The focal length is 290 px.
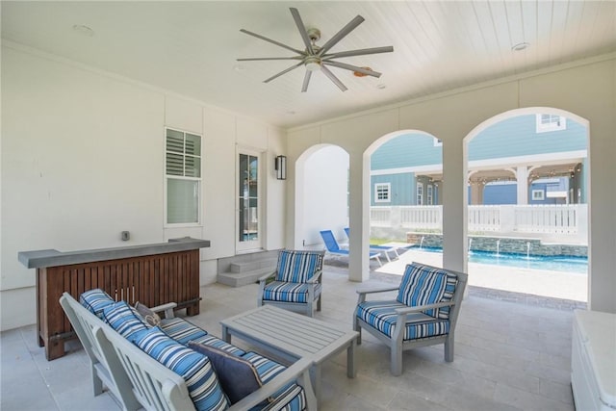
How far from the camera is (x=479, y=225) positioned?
10852 mm

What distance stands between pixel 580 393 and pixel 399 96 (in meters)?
4.59

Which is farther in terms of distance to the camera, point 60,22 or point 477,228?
point 477,228

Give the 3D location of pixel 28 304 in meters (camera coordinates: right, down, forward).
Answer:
(-3.59, 1.27, 3.78)

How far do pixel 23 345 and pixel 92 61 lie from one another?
357 centimetres

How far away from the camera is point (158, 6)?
2871 millimetres

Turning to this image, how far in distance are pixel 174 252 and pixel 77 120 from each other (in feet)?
7.57

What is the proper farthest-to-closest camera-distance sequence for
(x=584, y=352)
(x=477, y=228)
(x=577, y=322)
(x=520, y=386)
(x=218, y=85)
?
1. (x=477, y=228)
2. (x=218, y=85)
3. (x=520, y=386)
4. (x=577, y=322)
5. (x=584, y=352)

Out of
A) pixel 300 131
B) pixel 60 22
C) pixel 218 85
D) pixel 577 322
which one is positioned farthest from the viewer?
pixel 300 131

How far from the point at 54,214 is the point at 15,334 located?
1473 mm

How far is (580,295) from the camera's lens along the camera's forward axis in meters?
5.04

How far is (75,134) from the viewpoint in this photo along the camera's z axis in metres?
4.07

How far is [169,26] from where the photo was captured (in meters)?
3.20

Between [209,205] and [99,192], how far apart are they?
72.5 inches

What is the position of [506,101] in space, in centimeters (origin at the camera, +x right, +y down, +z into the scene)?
(301, -157, 446)

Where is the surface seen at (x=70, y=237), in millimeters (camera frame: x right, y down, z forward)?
(-3261, 437, 4051)

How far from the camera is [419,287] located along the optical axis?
3.20 m

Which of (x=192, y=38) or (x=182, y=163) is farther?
(x=182, y=163)

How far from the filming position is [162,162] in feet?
16.5

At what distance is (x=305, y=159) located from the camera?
24.0 ft

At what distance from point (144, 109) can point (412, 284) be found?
4.78 metres

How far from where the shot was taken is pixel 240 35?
3348 millimetres

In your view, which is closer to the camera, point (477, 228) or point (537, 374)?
point (537, 374)
